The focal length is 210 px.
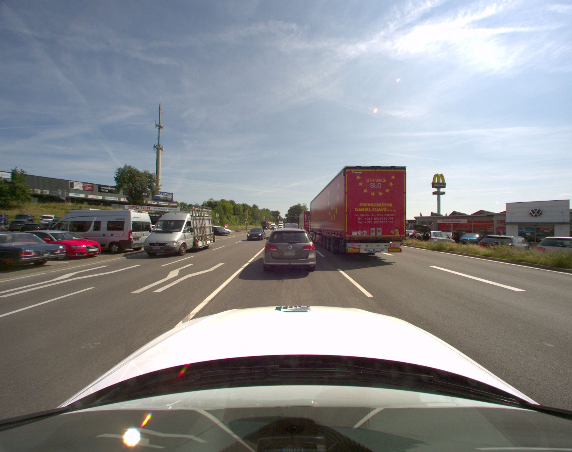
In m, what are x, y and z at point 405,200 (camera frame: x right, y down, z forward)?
(4.77, -1.00, 8.83)

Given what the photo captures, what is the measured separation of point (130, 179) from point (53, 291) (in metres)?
59.8

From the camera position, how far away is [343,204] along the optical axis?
8998 mm

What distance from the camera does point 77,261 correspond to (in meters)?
10.4

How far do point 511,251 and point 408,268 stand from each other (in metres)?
5.58

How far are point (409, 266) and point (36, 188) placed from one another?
84.0 m

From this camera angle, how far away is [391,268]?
7568 mm

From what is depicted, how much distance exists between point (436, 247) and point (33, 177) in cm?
8547

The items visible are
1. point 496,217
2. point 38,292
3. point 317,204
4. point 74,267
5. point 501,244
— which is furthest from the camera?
point 496,217

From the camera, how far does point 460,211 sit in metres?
30.7

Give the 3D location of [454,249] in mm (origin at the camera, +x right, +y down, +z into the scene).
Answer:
(9160, 1352, 11940)

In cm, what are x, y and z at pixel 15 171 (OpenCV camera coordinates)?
(-5784, -1117, 4518)

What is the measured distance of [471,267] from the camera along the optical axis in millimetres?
7698

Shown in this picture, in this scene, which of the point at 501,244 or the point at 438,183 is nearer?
the point at 501,244

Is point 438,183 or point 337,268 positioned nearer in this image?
point 337,268

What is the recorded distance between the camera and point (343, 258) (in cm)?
932

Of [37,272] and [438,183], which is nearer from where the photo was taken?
[37,272]

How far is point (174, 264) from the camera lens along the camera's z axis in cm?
921

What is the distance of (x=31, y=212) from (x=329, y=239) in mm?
66911

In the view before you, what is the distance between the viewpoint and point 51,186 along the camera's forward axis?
2230 inches

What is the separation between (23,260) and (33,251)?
40cm

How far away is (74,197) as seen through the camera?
5875 cm

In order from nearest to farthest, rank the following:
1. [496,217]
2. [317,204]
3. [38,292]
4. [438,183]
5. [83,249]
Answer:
[38,292]
[83,249]
[317,204]
[496,217]
[438,183]
